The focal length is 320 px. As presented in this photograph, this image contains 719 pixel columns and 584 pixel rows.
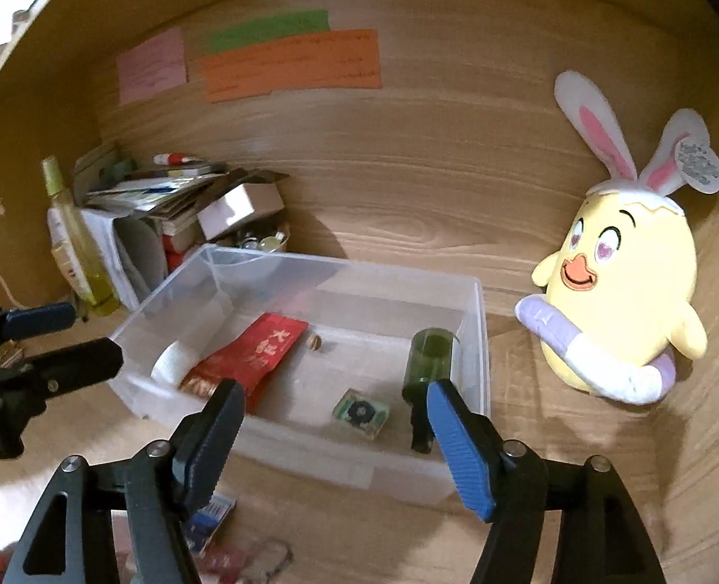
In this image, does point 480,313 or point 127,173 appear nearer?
point 480,313

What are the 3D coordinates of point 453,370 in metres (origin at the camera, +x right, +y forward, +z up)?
(0.067, 0.217, -0.055)

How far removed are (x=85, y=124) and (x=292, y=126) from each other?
38.1 cm

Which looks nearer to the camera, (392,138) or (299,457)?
(299,457)

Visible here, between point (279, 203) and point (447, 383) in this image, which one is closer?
point (447, 383)

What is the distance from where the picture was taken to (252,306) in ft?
1.049

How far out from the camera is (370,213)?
346 mm

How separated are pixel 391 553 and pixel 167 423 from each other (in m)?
0.194

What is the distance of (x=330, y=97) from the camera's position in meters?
0.280

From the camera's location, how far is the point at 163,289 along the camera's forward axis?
0.233 metres

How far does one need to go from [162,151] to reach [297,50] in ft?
0.805

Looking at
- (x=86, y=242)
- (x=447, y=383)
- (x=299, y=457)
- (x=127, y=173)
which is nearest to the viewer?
(x=447, y=383)

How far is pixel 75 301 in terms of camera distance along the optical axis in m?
0.326

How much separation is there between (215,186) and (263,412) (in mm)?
226

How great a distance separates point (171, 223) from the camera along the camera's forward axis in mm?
295

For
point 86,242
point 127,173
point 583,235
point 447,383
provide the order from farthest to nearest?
1. point 127,173
2. point 86,242
3. point 583,235
4. point 447,383

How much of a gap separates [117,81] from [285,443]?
1.743ft

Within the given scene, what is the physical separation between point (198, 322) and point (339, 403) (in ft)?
0.526

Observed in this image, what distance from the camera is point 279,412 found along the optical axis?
0.230m

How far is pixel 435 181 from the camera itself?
30.6 cm

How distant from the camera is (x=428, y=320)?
27.5 centimetres

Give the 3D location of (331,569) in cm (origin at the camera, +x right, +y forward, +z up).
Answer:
(-1.3, 13.7, -16.5)

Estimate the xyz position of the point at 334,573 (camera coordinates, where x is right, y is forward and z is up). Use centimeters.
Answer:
(-1.1, 13.5, -16.6)
